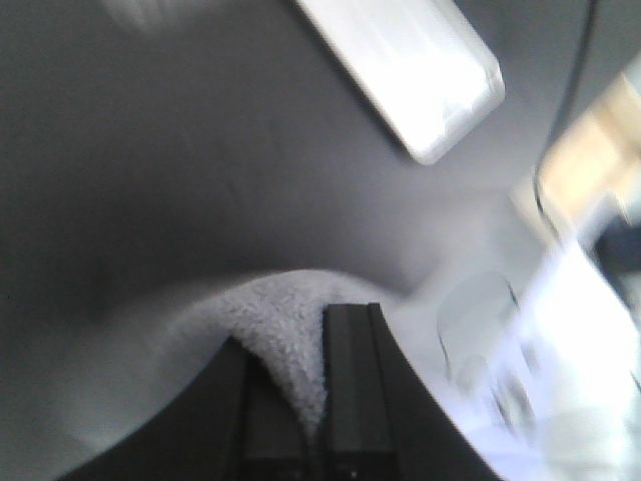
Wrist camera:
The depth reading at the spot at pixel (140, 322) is 342 mm.
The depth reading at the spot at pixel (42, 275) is 328 mm.
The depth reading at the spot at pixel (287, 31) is 448 mm.
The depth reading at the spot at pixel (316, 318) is 105 mm.
